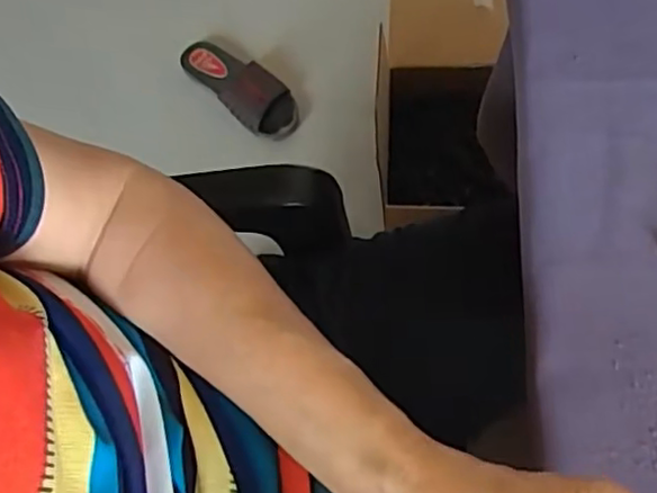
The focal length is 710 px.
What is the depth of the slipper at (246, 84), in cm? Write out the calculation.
Edges: (196, 42), (293, 132)
Real size parallel to the image plane: about 19.6 cm
Size in pixels = sqrt((293 - 196)^2 + (132 - 42)^2) = 132 px
Distance = focal length * real size / size in pixels = 710 * 19.6 / 132 = 105.4 cm
